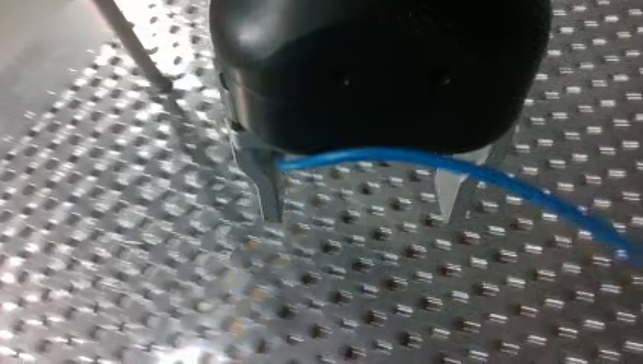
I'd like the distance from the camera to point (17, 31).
33.7 centimetres.
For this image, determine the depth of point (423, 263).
24.0 centimetres.
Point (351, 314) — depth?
23.4 centimetres.
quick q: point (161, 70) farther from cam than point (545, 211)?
Yep.
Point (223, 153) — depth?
27.8 centimetres.
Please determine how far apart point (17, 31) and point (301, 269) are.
28.2 centimetres.
